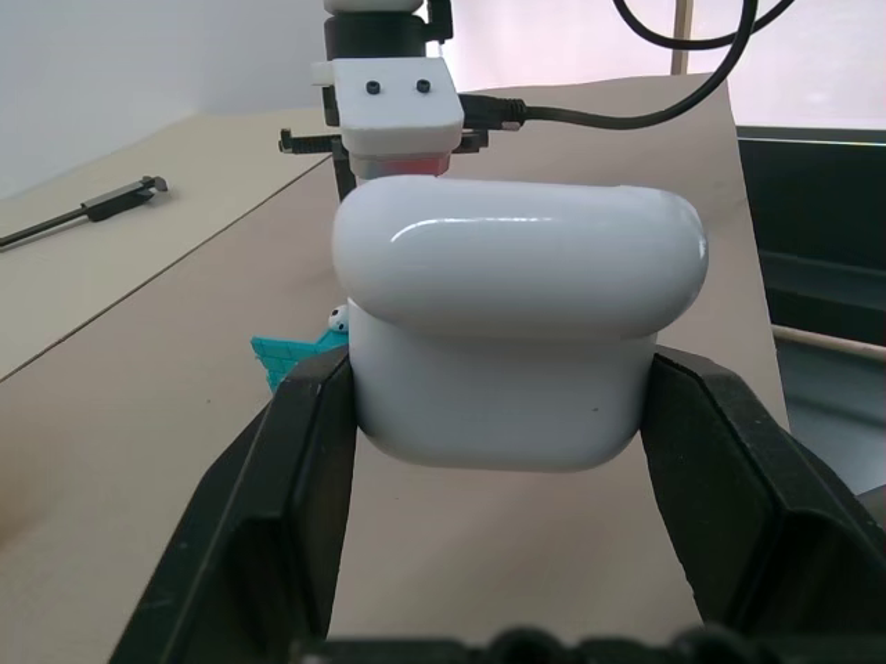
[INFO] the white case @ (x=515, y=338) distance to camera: 8 centimetres.
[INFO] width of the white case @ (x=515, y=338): 5 centimetres.
